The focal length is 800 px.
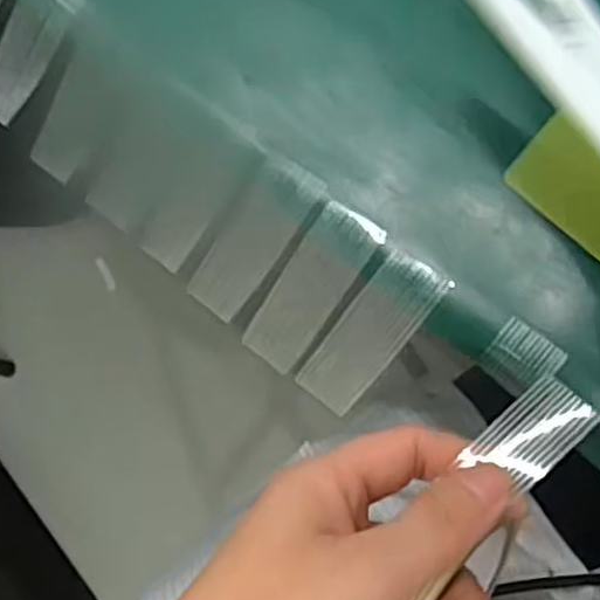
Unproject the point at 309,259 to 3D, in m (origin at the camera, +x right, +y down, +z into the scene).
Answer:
(0.003, -0.012, 0.247)

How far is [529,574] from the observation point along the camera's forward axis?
353 mm

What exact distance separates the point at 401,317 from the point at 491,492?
59mm

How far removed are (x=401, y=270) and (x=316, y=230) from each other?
0.095 feet

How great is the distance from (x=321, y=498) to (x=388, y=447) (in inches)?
1.05

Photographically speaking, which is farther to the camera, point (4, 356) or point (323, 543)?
point (4, 356)

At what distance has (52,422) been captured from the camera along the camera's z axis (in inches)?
42.19

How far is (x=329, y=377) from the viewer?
0.807ft

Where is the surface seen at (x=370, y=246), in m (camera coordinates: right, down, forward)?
(0.021, -0.016, 0.239)

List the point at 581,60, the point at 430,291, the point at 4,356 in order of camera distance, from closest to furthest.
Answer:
the point at 581,60
the point at 430,291
the point at 4,356

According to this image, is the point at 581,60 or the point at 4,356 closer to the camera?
the point at 581,60

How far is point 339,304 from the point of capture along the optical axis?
0.244 metres

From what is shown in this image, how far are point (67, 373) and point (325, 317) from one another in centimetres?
86.6

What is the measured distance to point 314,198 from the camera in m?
0.242

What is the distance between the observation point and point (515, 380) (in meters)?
0.227

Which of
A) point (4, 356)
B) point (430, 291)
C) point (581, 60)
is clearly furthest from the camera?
point (4, 356)

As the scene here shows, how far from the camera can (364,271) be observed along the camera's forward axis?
0.789 feet

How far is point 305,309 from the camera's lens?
248 mm

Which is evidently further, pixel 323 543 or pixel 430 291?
pixel 430 291

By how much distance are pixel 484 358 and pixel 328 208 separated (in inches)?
2.54

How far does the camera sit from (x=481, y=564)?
0.899 ft

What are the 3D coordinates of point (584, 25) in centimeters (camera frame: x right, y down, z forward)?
(6.5, -6.3, 18.1)

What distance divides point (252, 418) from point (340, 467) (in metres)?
0.782
